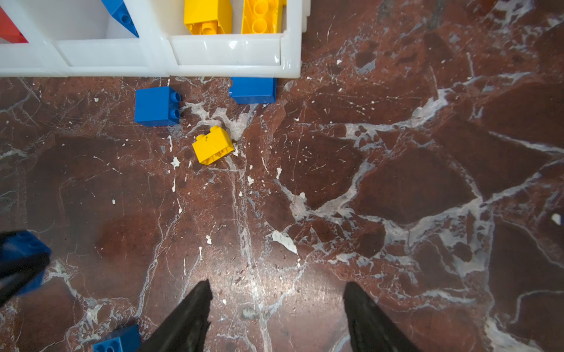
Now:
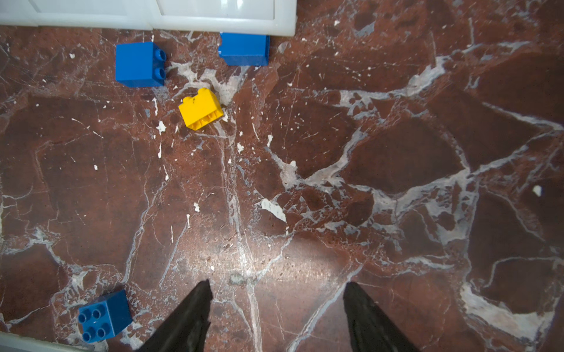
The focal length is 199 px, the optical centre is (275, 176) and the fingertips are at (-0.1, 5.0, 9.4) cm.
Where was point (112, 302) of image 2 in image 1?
[125, 338]
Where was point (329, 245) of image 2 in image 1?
[342, 277]
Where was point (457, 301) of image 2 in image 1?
[482, 338]
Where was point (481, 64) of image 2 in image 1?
[483, 95]
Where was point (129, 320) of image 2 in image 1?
out of view
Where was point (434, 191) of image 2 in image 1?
[447, 221]
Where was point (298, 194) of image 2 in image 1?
[309, 226]
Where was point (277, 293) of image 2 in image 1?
[291, 328]
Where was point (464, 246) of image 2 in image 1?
[484, 278]
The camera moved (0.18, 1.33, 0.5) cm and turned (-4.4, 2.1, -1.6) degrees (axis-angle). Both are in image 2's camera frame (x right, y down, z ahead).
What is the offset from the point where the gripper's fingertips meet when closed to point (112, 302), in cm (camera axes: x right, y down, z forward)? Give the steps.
Same point in image 1: (125, 338)
Lens distortion: small, but non-square pixels can throw off triangulation
Depth by eye: about 18.6 cm
Right of the camera: about -15.2 cm
Down from the camera: about 11.1 cm
Offset = (right, down, depth) - fingertips = (-15.2, 11.1, 18.6) - (-0.1, 5.0, 9.4) = (-15.1, 6.1, 9.2) cm
Between the fingers? no
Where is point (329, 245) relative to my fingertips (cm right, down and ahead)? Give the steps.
Same point in image 1: (342, 277)
Lens distortion: small, but non-square pixels can throw off triangulation
Depth by eye: about 17.2 cm
Right of the camera: about 4.7 cm
Down from the camera: about 5.6 cm
Offset = (right, down, depth) - fingertips = (4.7, 5.6, 17.2) - (-0.1, 5.0, 9.4) = (4.8, 0.6, 7.8) cm
Between the fingers? no
